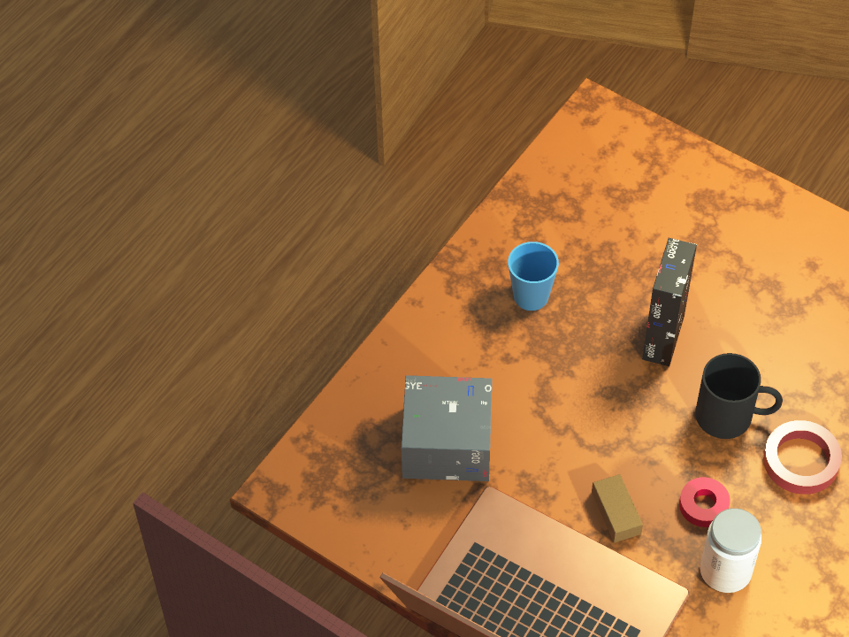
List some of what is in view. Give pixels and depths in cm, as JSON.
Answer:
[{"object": "box", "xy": [669, 301], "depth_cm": 285.3}]

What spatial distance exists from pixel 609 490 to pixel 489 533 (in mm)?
182

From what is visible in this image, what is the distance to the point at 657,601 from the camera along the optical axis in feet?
9.07

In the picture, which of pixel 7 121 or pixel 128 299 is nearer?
pixel 128 299

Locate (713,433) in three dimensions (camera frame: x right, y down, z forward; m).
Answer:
(0.420, 0.166, 2.915)

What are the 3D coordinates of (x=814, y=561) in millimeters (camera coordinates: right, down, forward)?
(547, 340, 2808)

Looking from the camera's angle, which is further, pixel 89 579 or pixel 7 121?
pixel 7 121

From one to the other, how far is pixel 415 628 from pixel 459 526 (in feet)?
2.55

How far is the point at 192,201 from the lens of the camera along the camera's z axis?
4.09 metres

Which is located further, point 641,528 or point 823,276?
point 823,276

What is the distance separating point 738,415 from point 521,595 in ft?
1.35

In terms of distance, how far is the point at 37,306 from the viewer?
3953mm

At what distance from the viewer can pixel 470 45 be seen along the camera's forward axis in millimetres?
4315

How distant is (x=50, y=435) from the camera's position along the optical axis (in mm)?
3789

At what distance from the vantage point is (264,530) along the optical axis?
144.62 inches

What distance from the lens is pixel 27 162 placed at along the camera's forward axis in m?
4.15

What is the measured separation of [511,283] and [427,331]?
0.15 m

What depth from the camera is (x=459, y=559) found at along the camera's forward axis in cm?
280.2
